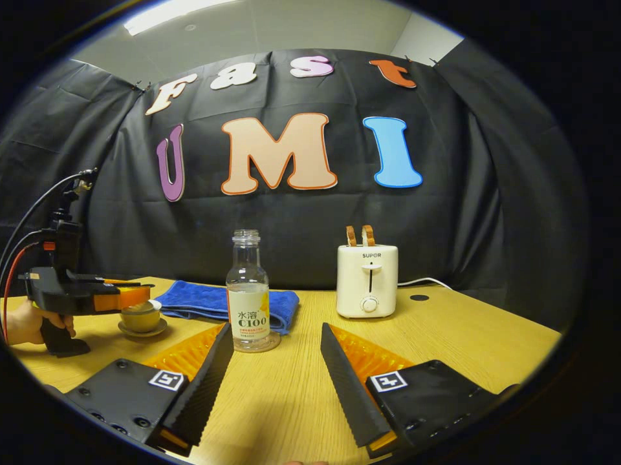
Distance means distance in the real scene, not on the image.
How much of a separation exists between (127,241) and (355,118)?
1059 millimetres

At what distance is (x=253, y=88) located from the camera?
643 mm

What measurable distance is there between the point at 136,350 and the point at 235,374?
166 mm

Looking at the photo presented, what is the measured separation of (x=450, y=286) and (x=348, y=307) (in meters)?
0.469

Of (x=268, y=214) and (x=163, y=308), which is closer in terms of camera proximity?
(x=163, y=308)

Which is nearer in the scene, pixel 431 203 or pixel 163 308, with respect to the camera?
pixel 163 308

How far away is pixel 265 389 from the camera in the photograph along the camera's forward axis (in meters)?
0.164

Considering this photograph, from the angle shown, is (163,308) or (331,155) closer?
(163,308)

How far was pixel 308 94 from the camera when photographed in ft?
2.051

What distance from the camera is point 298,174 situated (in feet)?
1.997

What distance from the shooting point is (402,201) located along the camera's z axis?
23.09 inches

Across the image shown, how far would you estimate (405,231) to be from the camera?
0.589m

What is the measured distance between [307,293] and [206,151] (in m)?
0.666

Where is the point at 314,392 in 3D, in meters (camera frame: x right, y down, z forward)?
(0.013, 0.200, 0.162)

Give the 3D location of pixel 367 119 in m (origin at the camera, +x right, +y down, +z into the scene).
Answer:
(0.211, -0.446, 0.600)

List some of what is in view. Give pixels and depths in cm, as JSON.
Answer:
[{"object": "teacup", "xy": [140, 318], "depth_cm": 21.0}, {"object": "bottle", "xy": [248, 290], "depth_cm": 26.1}, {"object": "cream toaster", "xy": [367, 281], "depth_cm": 37.7}]

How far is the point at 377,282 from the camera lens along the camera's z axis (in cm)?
37.3

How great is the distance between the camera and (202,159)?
2.079 ft
